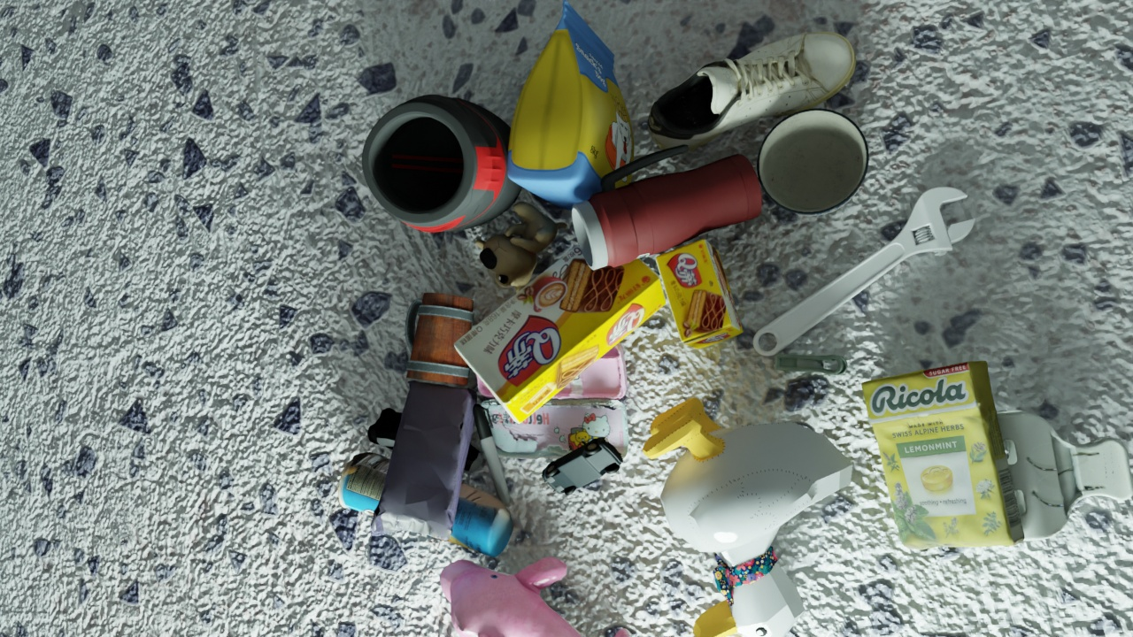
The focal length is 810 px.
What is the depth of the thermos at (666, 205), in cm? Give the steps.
Opposite edges: (576, 240), (759, 181)
Physical span across the view ≈ 21.4 cm
Apparent span = sqrt((759 - 576)^2 + (240 - 181)^2) = 192 px
Depth = focal length * physical span / apparent span = 810 * 21.4 / 192 = 90.3 cm
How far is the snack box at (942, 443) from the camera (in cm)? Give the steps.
Opposite edges: (926, 369), (964, 546)
Physical span across the view ≈ 18.2 cm
Apparent span = sqrt((964 - 926)^2 + (546 - 369)^2) = 181 px
Depth = focal length * physical span / apparent span = 810 * 18.2 / 181 = 81.4 cm
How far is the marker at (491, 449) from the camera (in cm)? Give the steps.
Opposite edges: (475, 404), (506, 506)
Physical span across the view ≈ 13.6 cm
Apparent span = sqrt((506 - 475)^2 + (506 - 404)^2) = 107 px
Depth = focal length * physical span / apparent span = 810 * 13.6 / 107 = 103.0 cm
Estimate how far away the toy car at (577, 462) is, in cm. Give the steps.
Opposite edges: (548, 483), (616, 449)
Physical span across the view ≈ 9.2 cm
Apparent span = sqrt((616 - 548)^2 + (483 - 449)^2) = 76 px
Depth = focal length * physical span / apparent span = 810 * 9.2 / 76 = 98.1 cm
